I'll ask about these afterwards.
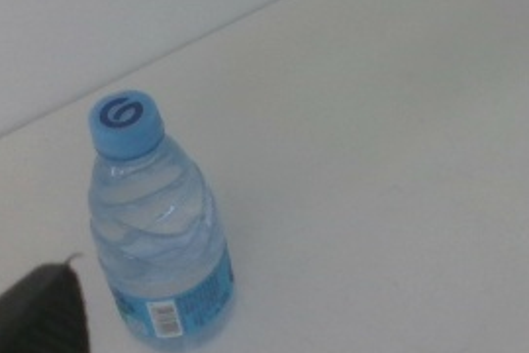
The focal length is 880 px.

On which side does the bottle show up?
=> Left.
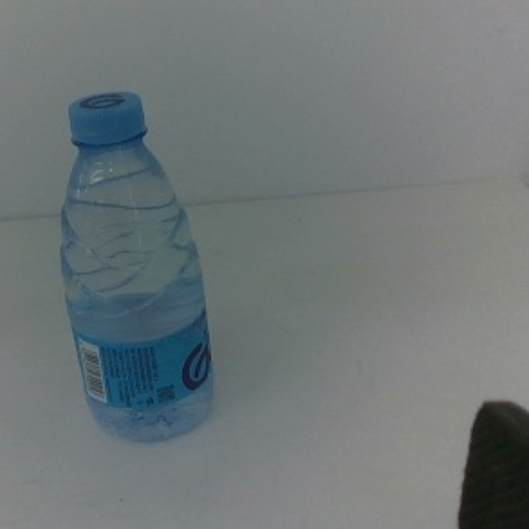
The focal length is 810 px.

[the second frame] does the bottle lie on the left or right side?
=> Left.
